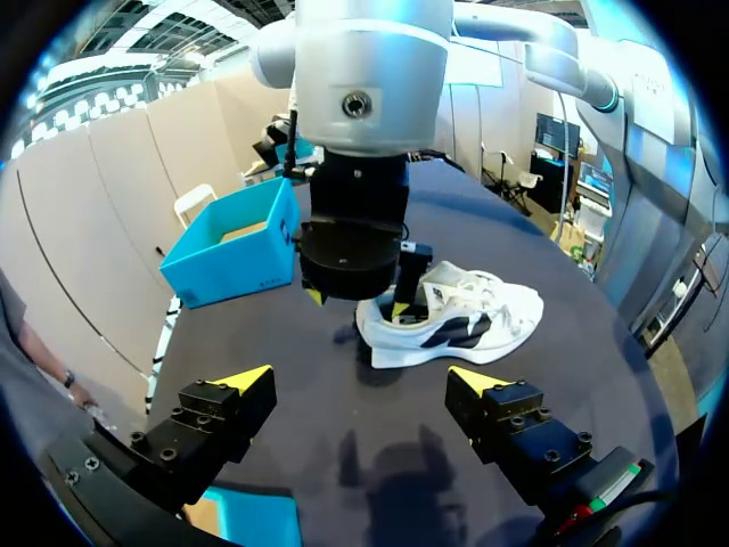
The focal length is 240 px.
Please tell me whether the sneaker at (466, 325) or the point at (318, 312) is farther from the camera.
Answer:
the point at (318, 312)
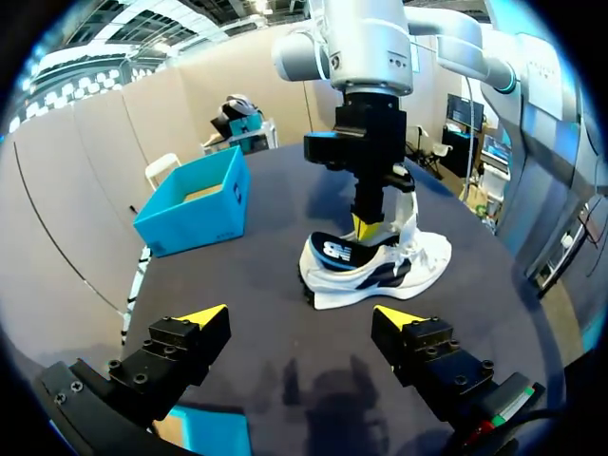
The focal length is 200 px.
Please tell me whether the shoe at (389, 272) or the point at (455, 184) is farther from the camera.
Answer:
the point at (455, 184)
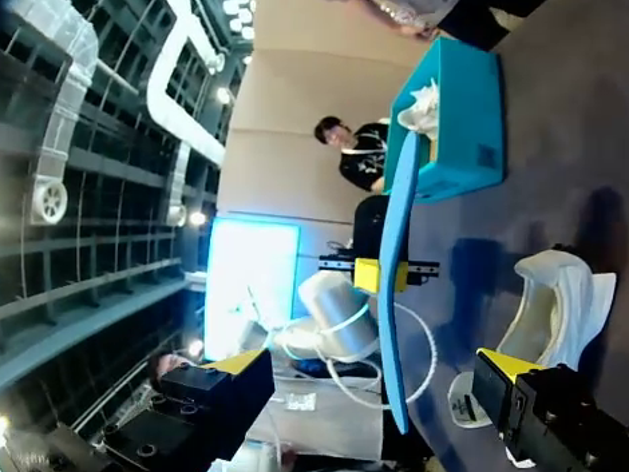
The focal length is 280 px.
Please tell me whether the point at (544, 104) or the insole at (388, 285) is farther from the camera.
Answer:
the point at (544, 104)
